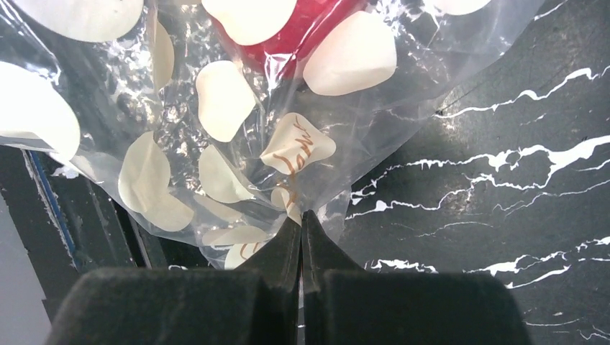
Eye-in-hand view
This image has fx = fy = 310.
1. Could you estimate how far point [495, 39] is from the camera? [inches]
6.1
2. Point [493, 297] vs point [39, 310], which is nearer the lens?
point [493, 297]
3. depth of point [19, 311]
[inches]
12.6
